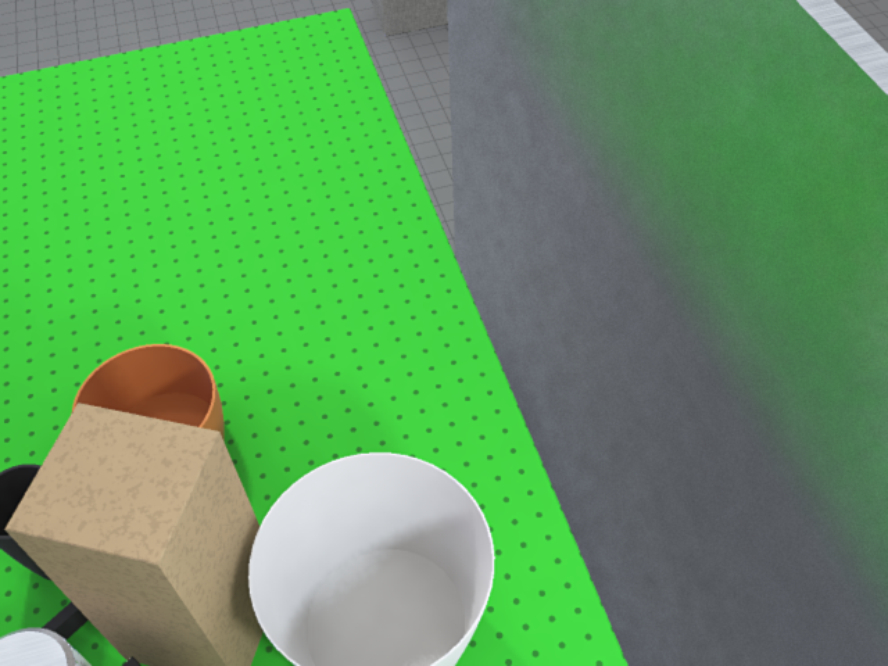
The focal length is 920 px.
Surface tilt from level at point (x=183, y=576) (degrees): 90 degrees
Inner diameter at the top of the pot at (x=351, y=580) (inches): 6.5 inches
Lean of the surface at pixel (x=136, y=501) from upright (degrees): 90 degrees
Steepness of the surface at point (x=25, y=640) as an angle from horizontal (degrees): 1 degree
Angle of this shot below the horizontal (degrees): 52 degrees
